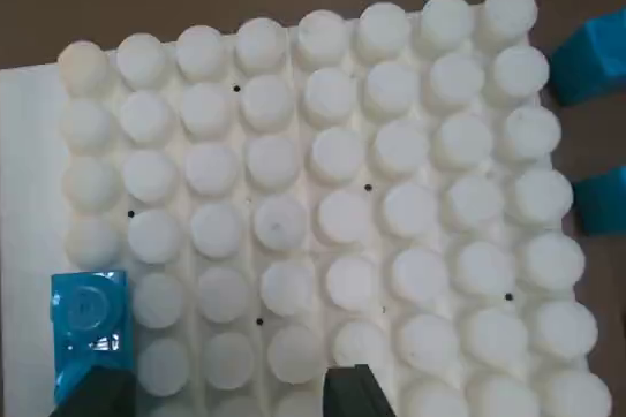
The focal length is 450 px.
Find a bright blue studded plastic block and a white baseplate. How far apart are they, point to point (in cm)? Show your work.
Bright blue studded plastic block: at (598, 195), depth ≈ 22.9 cm
White baseplate: at (439, 227), depth ≈ 22.2 cm
Gap across the image ≈ 8.8 cm
Depth gap = 22.9 - 22.2 = 0.7 cm
Straight-line distance = sqrt(gap across the image^2 + depth gap^2) = sqrt(8.8^2 + 0.7^2) = 8.8 cm
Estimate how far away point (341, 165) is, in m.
0.219
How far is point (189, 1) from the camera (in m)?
0.268
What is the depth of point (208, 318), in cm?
21.6
